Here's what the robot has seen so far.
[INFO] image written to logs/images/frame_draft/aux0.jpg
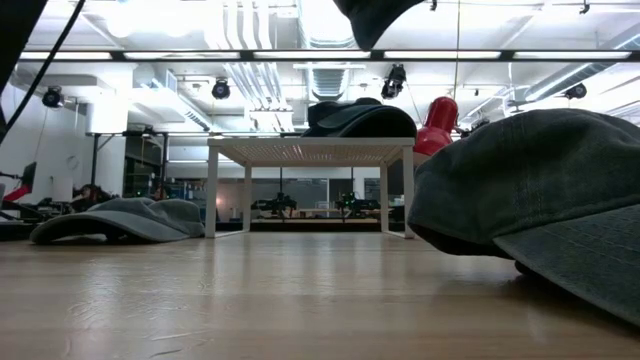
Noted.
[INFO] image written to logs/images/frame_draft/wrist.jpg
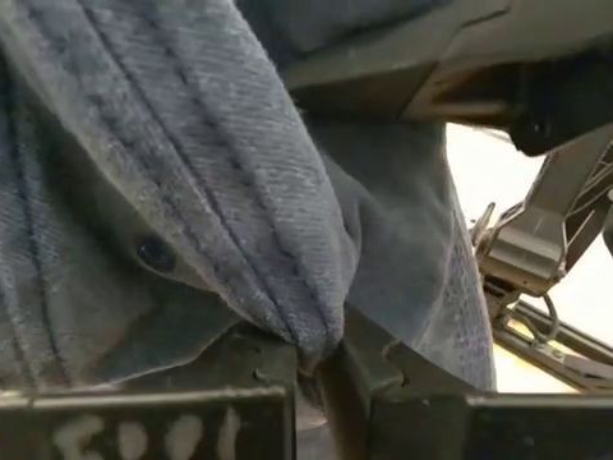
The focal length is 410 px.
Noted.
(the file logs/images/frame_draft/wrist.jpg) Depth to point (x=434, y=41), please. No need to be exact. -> Looks like 90 mm.
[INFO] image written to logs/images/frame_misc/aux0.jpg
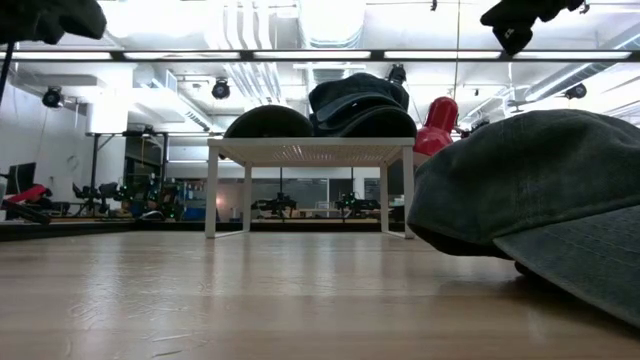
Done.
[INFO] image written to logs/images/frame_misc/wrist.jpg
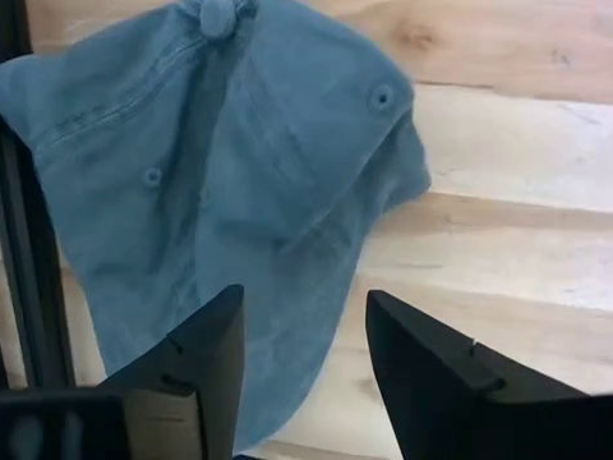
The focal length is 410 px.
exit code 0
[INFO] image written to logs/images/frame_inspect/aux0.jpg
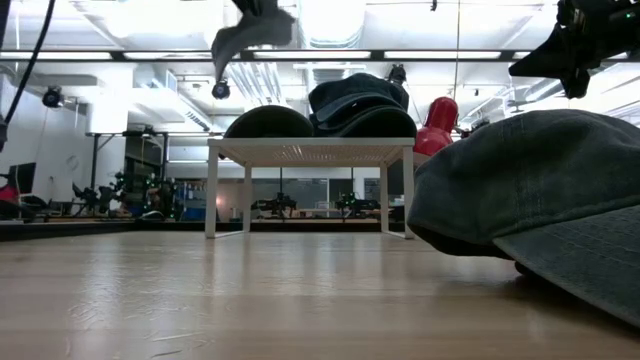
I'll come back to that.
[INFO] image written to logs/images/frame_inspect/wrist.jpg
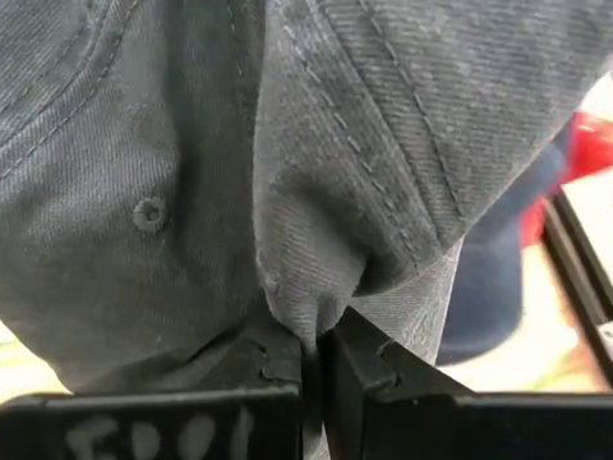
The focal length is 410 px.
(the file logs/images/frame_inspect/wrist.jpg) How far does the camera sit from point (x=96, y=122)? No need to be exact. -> Point (x=96, y=122) sits about 83 mm away.
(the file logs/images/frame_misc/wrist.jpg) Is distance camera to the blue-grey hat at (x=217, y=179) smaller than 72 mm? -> nope
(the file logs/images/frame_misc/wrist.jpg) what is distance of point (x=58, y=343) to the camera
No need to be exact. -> Somewhere near 278 mm.
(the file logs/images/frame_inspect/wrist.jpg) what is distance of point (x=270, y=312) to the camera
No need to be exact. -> Estimated at 87 mm.
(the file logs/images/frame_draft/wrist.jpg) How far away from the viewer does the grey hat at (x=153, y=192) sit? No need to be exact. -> 69 mm from the camera.
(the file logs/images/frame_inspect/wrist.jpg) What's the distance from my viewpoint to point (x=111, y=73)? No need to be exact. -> Looks like 82 mm.
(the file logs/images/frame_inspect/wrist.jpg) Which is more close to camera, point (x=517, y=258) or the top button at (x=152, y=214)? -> The top button at (x=152, y=214), I think.
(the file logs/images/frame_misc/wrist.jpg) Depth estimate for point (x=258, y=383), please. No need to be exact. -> 202 mm, roughly.
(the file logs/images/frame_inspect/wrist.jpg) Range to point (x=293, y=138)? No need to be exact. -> Roughly 71 mm from the viewpoint.
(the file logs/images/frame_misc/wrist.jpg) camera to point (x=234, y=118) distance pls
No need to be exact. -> That's 154 mm.
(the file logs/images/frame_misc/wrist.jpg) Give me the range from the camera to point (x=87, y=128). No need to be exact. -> 174 mm from the camera.
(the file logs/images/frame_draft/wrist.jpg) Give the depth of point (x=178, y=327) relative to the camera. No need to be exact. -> Maybe 93 mm.
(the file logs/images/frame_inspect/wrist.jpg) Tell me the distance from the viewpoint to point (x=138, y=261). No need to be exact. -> Somewhere near 91 mm.
